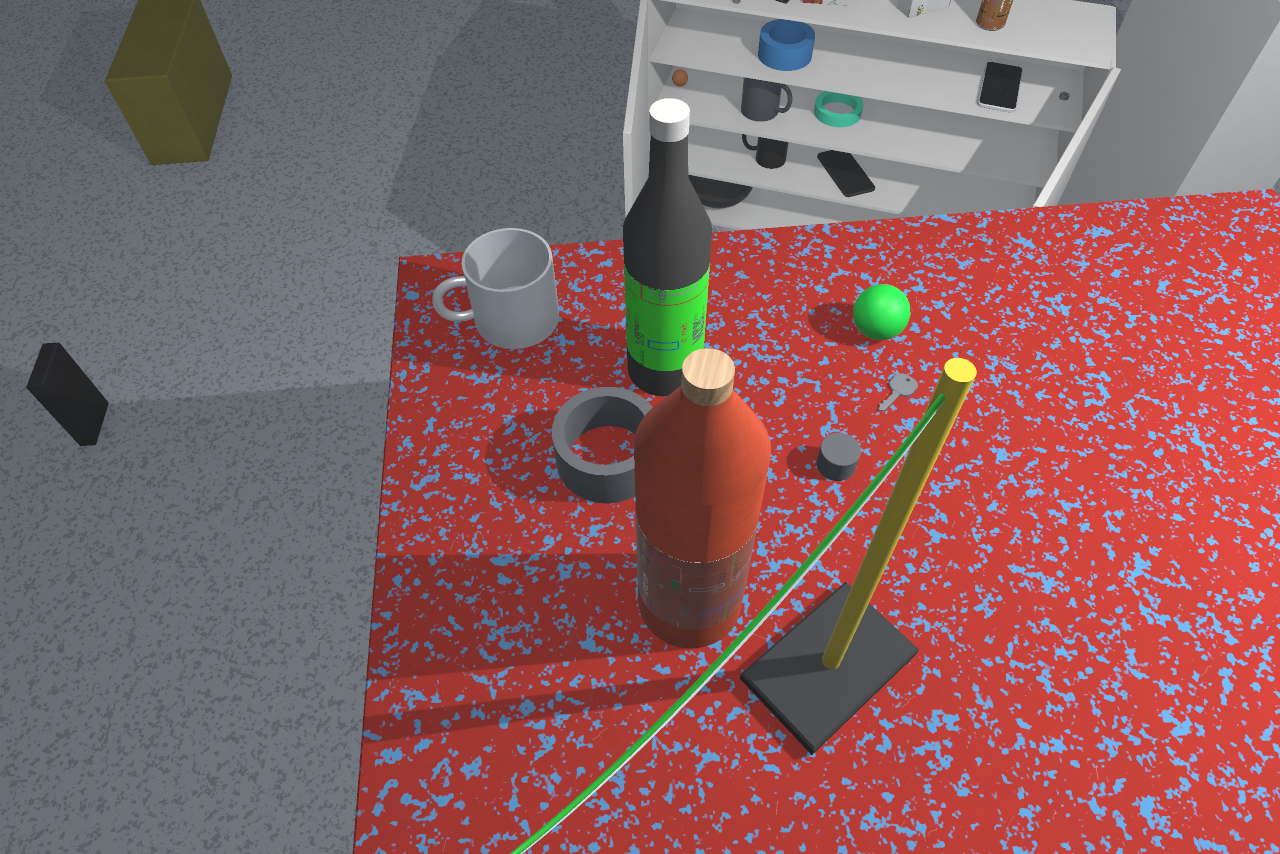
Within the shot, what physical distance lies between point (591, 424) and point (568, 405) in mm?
45

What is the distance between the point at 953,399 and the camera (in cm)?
42.3

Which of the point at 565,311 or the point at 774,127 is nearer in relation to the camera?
the point at 565,311

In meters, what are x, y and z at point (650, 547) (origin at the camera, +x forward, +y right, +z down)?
(0.627, 0.007, 0.084)

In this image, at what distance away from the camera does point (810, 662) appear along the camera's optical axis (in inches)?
28.17

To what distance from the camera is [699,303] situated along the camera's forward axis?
801 mm

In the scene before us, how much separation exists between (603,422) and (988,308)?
1.422 feet

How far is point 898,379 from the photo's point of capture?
89.6 centimetres

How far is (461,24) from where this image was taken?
9.637 feet

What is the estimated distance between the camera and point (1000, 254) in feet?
3.284

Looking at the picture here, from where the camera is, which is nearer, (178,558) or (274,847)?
(274,847)

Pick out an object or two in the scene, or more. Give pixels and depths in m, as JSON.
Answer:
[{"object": "bottle", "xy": [665, 259], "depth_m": 0.739}]

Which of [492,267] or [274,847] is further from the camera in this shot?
[274,847]

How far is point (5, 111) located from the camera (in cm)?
269.0

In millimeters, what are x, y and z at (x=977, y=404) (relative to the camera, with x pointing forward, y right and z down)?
(881, 332, -22)

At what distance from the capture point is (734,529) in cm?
58.6

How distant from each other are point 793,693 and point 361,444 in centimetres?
147.7

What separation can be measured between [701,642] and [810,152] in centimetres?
163.7
